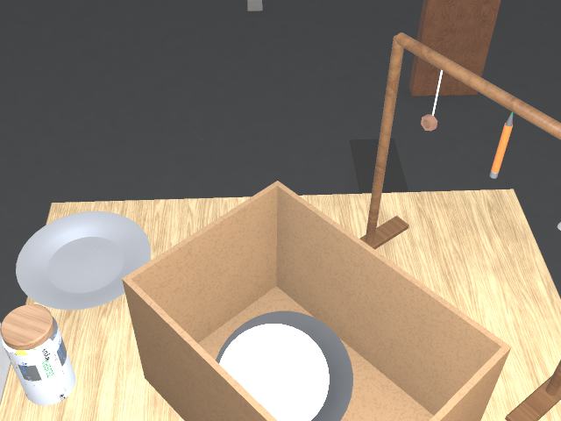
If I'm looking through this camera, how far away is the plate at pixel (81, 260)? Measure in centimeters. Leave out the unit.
115.5
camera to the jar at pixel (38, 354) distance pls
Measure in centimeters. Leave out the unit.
88.5
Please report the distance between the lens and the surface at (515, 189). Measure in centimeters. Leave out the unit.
265.6
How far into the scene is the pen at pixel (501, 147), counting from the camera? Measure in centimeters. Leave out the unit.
85.1
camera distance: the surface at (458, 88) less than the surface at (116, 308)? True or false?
false
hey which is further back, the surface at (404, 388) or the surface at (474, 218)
surface at (474, 218)
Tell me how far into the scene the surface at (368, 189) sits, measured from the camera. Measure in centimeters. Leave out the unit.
223.5
